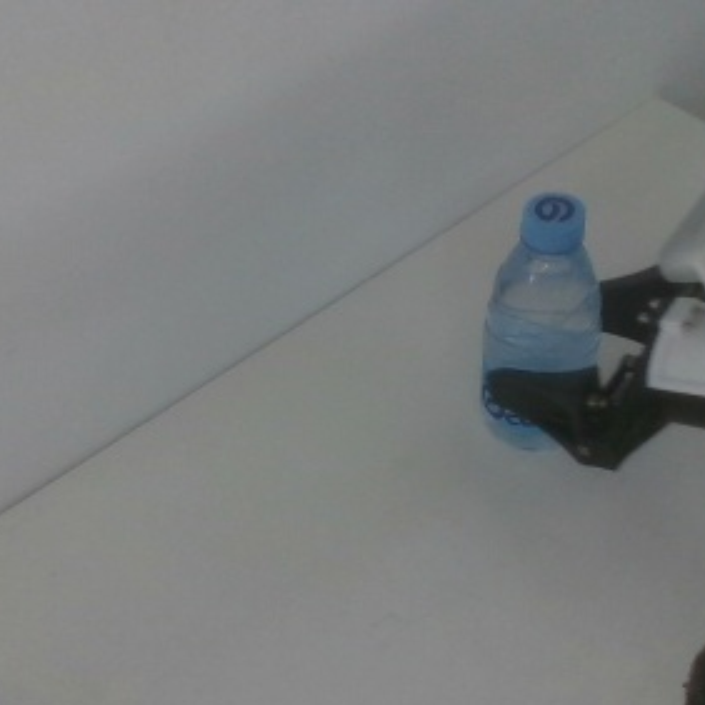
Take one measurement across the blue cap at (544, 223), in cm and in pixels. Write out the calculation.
Physical span ≈ 3.1 cm
Edges: (521, 223), (583, 223)
Apparent span = 583 - 521 = 62 px
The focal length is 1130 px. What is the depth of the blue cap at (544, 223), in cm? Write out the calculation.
Distance from the camera = focal length · physical span / apparent span = 1130 · 3.1 / 62 = 56.5 cm
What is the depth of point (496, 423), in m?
0.684
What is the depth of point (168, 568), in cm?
67.2
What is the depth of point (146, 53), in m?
0.580
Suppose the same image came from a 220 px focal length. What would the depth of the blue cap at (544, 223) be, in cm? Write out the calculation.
Distance from the camera = focal length · physical span / apparent span = 220 · 3.1 / 62 = 11.0 cm
